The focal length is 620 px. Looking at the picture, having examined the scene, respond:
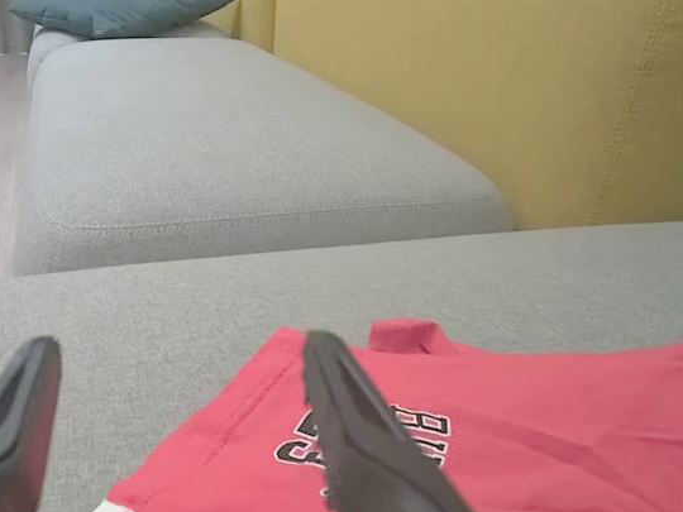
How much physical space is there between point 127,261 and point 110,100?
0.425m

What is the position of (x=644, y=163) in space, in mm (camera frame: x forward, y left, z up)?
(746, -307, 94)

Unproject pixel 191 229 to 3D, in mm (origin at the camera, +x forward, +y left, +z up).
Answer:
(621, 151, 28)

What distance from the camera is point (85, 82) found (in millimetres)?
1039

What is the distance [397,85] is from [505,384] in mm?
876

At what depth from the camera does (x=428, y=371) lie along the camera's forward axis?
0.951ft

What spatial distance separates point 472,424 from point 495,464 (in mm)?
21

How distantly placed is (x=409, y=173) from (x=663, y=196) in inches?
10.44

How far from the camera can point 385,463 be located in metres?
0.080

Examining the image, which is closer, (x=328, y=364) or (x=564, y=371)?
(x=328, y=364)

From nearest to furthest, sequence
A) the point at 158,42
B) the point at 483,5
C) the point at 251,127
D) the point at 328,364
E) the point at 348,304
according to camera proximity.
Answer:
the point at 328,364, the point at 348,304, the point at 251,127, the point at 483,5, the point at 158,42

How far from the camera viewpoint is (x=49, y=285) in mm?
409

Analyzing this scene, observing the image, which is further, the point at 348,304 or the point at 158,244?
the point at 158,244

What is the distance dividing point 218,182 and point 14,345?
36.8 cm

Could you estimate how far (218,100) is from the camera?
936mm

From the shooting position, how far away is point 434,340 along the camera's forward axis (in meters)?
0.352

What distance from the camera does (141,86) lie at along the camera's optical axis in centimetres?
99.6

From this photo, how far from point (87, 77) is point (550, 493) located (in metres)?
1.061

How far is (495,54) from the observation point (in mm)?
864

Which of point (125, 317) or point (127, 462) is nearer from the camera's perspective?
point (127, 462)

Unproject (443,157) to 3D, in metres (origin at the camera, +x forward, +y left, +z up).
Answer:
(0.843, -0.121, 0.123)

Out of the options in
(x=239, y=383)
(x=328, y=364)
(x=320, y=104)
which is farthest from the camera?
(x=320, y=104)

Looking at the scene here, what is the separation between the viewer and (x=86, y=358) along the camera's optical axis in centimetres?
32.4
